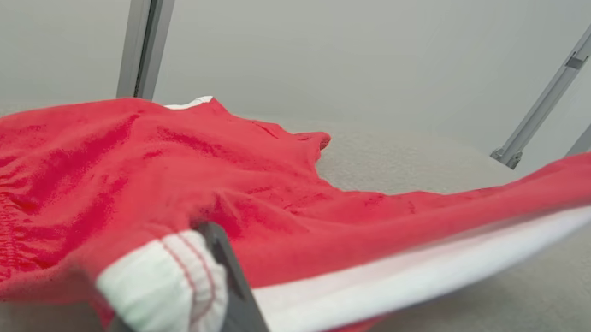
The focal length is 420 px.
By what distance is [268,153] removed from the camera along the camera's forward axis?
327 millimetres

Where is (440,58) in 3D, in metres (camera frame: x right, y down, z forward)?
(0.289, -0.217, 0.975)

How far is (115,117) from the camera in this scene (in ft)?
0.886

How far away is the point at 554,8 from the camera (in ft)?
3.506

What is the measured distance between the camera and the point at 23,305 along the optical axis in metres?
0.146

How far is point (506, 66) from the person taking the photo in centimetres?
110.3

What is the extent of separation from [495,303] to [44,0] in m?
0.592

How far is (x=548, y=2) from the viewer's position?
104.7cm

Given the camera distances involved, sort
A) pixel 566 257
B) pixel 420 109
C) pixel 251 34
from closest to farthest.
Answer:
pixel 566 257 → pixel 251 34 → pixel 420 109

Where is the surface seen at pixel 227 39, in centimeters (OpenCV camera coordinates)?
(-10.9, -20.3, 69.4)

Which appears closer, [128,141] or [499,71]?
[128,141]

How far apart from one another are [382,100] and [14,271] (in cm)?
88.6

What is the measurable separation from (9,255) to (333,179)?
26.7cm

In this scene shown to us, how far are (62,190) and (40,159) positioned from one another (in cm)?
1.9

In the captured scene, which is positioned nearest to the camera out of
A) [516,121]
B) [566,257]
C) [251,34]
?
[566,257]

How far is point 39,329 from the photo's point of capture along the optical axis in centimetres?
14.1

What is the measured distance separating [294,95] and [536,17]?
58.8 centimetres

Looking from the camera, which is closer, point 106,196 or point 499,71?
point 106,196

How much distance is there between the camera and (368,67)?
2.900 feet

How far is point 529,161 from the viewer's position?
1.328 m

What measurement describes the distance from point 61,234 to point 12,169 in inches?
1.66

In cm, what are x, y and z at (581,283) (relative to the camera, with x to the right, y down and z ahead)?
(22.3, 9.5, 37.3)

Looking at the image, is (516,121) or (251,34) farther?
(516,121)
